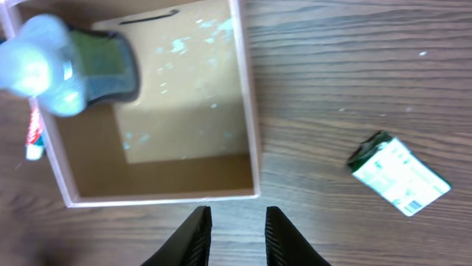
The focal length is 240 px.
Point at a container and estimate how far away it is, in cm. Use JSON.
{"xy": [163, 148], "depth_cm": 31.5}
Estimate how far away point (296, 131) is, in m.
0.283
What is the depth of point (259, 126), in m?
0.288
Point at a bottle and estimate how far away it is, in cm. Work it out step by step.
Pixel: (68, 66)
Endpoints: (57, 114), (79, 29)
Size in pixels = √((79 − 57)² + (114 − 29)²) = 88 px
Physical size ≈ 7.8 cm
Distance from the camera = focal length × physical size / size in pixels = 240 × 7.8 / 88 = 21.3 cm
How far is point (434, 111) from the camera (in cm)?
25.6
